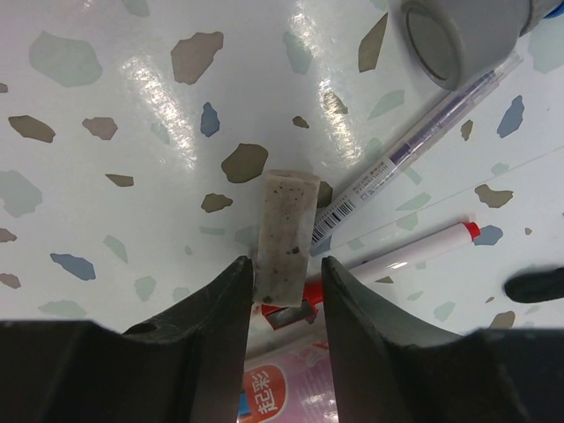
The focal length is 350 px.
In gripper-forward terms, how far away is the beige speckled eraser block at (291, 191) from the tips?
0.7 cm
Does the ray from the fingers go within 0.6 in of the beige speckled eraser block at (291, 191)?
no
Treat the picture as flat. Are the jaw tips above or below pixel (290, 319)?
above
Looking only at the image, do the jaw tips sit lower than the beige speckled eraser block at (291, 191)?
yes
